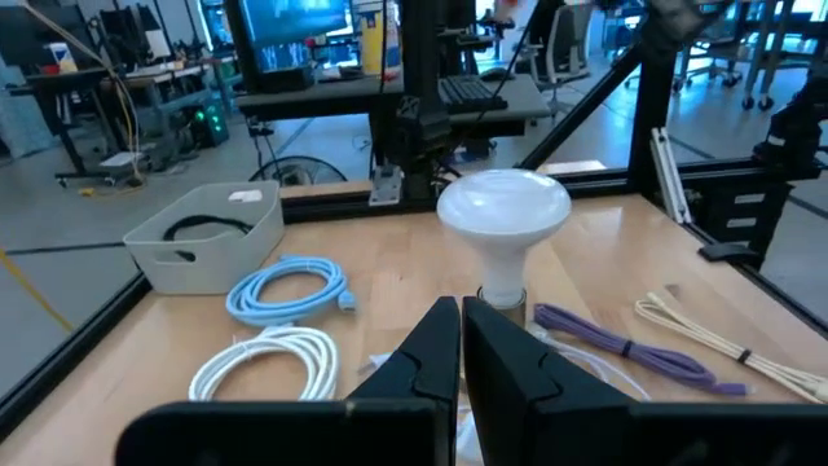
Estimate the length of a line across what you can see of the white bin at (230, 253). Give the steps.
Real size ≈ 21.0 cm
Edge pixels: (151, 280), (278, 196)
Size in pixels = √((278 − 151)² + (280 − 196)²) = 152 px
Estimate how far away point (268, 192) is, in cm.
65.2
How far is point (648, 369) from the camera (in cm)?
35.9
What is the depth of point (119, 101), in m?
3.644
